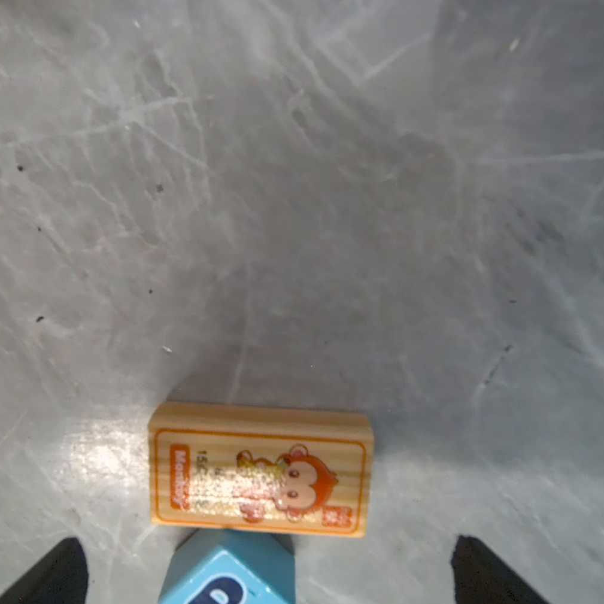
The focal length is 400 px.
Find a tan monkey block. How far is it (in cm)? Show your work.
Position in the image: (260, 472)
Edge pixels: (149, 462), (370, 476)
Apparent size = √((370 - 149)² + (476 - 462)²) = 221 px
True size ≈ 5.9 cm
Depth = focal length · true size / apparent size = 400 · 5.9 / 221 = 10.7 cm
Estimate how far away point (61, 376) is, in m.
0.120
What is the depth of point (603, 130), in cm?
10.1
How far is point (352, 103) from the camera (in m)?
0.102
